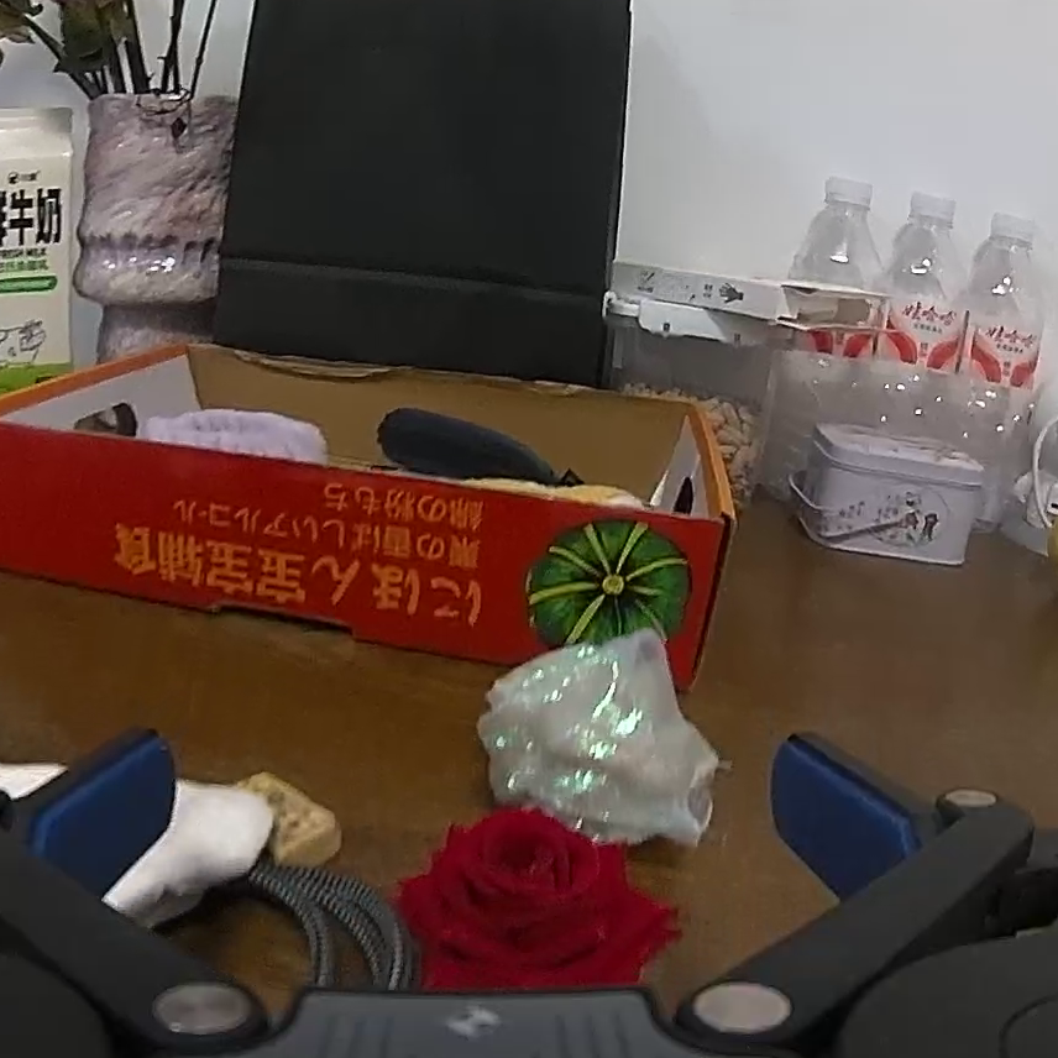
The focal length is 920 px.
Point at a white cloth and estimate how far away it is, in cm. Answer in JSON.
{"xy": [223, 827], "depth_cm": 20.0}
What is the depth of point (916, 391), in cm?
56.5
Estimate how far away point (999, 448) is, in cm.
56.4
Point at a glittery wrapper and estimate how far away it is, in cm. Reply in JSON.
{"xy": [586, 738], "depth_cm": 21.7}
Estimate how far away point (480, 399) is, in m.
0.544
